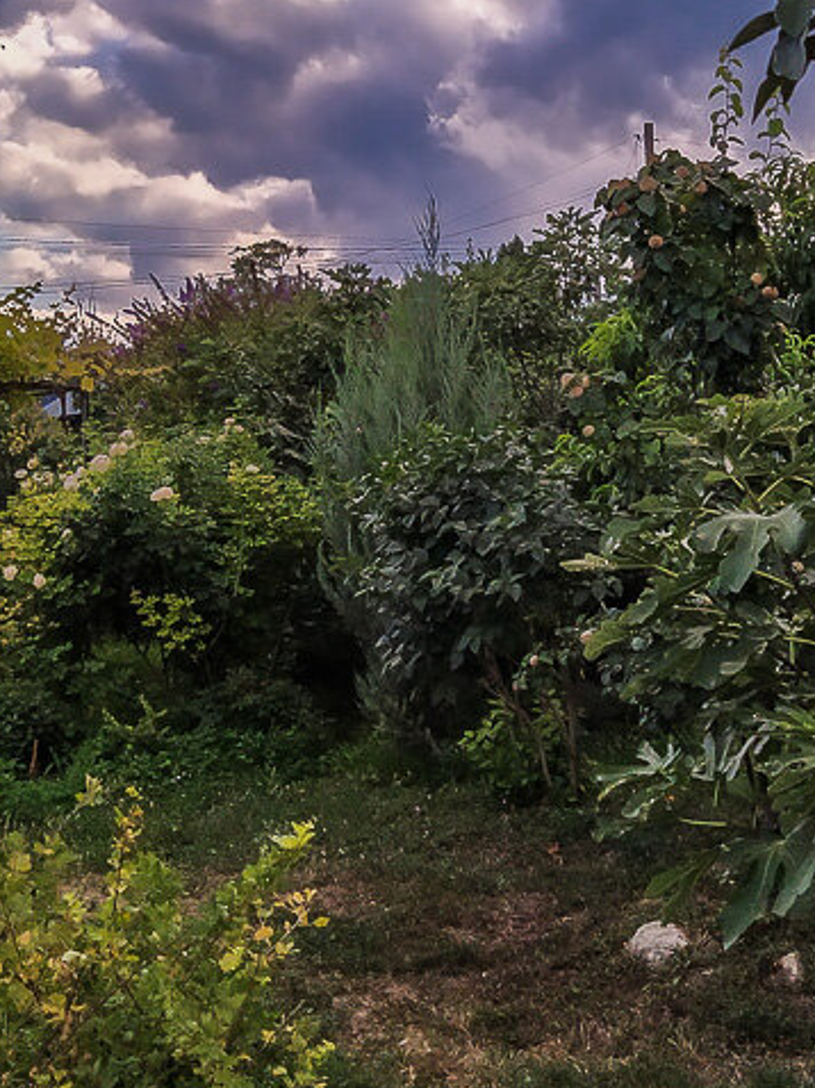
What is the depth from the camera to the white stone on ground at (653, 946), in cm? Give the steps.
Edge pixels: (626, 943), (690, 943)
Physical size across the line of sight ≈ 20.3 cm
Apparent size = 690 - 626 = 64 px
Focal length ≈ 1370 px
Depth = focal length · physical size / apparent size = 1370 · 20.3 / 64 = 434.5 cm
